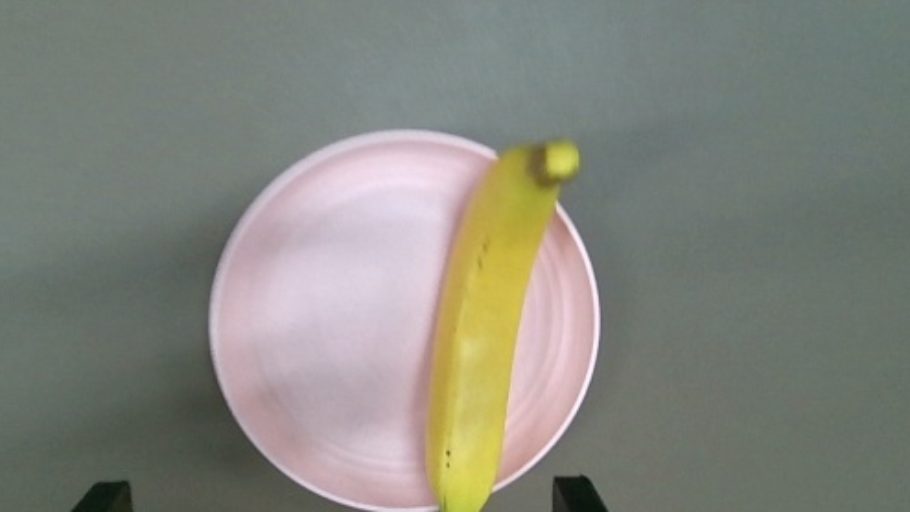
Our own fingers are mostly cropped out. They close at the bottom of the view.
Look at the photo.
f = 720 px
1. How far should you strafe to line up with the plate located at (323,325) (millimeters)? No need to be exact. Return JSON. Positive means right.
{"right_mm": -23}
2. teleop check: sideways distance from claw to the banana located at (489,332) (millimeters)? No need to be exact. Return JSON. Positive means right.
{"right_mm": 59}
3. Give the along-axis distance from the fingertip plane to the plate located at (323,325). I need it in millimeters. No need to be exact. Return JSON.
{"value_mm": 215}
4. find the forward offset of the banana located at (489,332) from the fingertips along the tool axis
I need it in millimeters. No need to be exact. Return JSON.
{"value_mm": 177}
